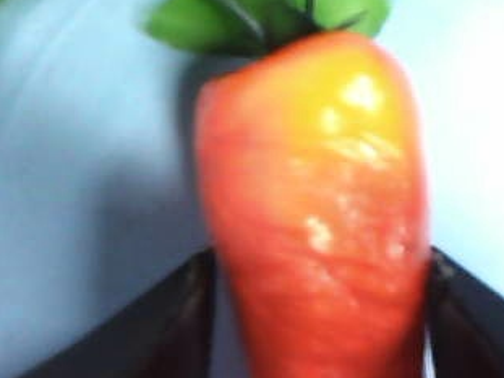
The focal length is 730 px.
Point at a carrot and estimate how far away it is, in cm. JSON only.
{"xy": [310, 163], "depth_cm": 11.6}
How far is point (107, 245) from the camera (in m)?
0.16
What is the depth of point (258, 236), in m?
0.12
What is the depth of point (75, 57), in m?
0.16
